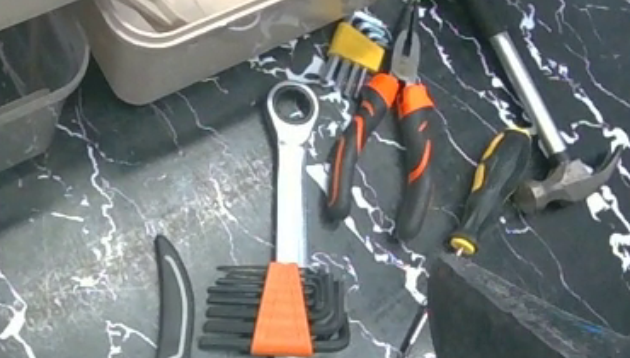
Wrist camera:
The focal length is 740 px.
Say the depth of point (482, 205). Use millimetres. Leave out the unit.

452

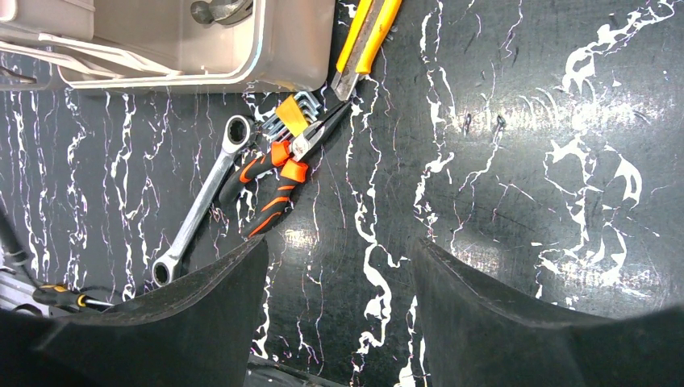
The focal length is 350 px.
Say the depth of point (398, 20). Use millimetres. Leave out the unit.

268

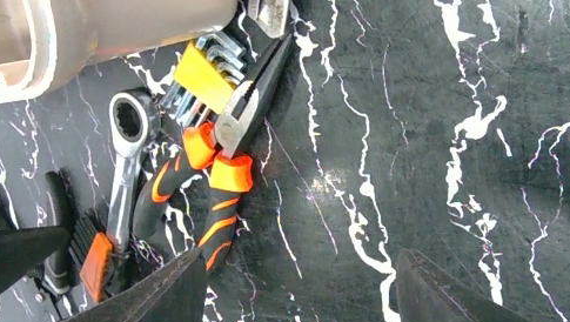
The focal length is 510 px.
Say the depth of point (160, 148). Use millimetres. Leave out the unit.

303

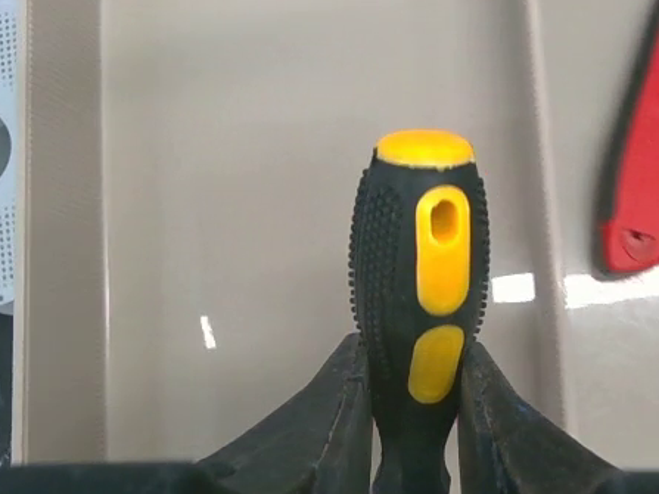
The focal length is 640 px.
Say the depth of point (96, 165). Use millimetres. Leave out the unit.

250

